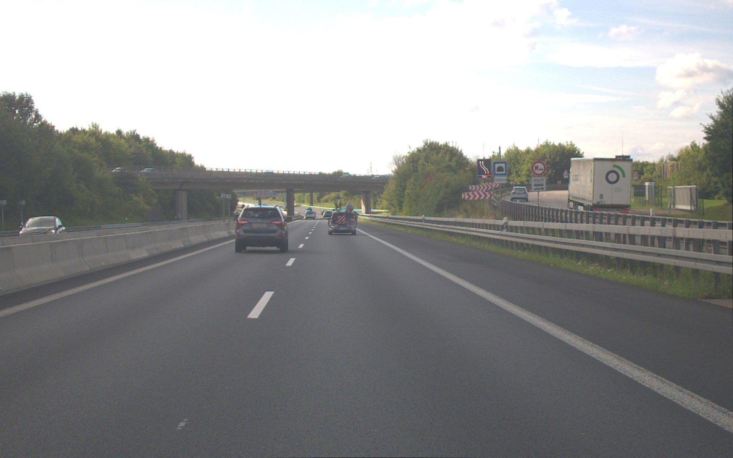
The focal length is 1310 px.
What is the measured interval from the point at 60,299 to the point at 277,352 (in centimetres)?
848

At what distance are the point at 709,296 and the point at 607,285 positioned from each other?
3.93 metres

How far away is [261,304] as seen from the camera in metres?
21.0

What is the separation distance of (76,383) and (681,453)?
5576 mm

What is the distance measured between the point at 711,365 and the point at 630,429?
13.6 ft

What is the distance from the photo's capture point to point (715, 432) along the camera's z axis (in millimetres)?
9059

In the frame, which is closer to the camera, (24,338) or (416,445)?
(416,445)

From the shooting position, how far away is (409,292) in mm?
23797

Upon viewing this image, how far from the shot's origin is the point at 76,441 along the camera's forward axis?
8.68 meters

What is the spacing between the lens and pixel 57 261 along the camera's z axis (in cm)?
2688

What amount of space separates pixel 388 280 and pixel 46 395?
17.5 meters

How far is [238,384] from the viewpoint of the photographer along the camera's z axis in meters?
11.3

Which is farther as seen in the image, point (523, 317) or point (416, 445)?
point (523, 317)

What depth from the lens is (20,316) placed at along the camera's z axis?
18.4m

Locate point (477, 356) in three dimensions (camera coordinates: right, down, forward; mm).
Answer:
(1192, 1376, 13693)

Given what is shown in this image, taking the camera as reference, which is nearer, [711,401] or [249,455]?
[249,455]

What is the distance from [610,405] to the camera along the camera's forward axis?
10175 mm

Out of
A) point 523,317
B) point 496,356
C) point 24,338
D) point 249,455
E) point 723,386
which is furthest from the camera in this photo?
point 523,317

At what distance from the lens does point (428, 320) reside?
18.1 meters

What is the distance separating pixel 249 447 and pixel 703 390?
15.3 ft

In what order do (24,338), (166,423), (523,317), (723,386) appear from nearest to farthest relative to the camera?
(166,423), (723,386), (24,338), (523,317)

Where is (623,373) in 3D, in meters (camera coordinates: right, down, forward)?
(2.44, 1.39, 12.34)

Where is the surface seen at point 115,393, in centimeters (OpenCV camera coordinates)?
(-207, 139, 1087)
